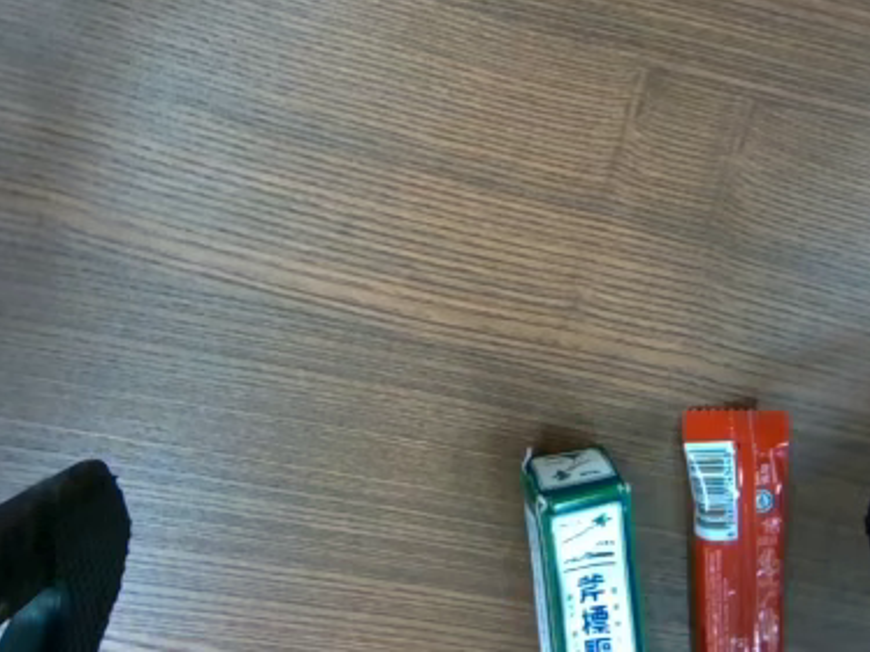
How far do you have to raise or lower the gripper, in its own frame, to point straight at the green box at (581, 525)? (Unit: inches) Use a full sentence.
The TCP, moving up or down in the tool frame to center on the green box at (581, 525), needs to go 4.1 in down.
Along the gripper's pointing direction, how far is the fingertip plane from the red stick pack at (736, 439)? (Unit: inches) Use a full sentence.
The forward offset of the red stick pack at (736, 439) from the gripper's fingertips along the gripper's axis is 4.8 in.
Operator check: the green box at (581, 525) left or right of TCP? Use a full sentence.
Compared with the jaws, the green box at (581, 525) is off to the right.
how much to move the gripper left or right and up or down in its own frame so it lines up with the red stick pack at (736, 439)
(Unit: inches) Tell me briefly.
Go 3.1 in right and 3.8 in down.
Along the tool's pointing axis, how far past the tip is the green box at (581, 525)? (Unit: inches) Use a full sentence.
The forward distance from the fingertips along the approach axis to the green box at (581, 525) is 3.7 in.
